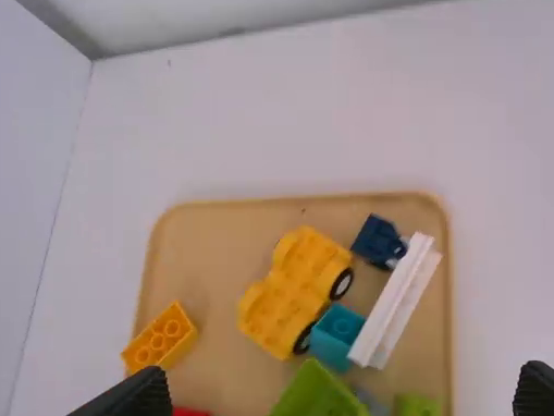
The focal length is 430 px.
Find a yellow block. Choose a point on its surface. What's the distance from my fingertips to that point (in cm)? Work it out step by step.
Where the fingertips would meet: at (343, 388), depth ≈ 9.5 cm
Yellow block: at (169, 338), depth ≈ 35.2 cm
Ahead = object depth - fingertip depth = 35.2 - 9.5 = 25.7 cm
Right of the fingertips ≈ -14.4 cm
Down from the fingertips ≈ 5.2 cm
Total distance = sqrt(ahead^2 + right^2 + down^2) = sqrt(25.7^2 + (-14.4)^2 + 5.2^2) = 29.9 cm
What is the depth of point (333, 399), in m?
0.286
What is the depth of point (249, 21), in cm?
45.3
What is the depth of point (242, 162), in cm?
40.8
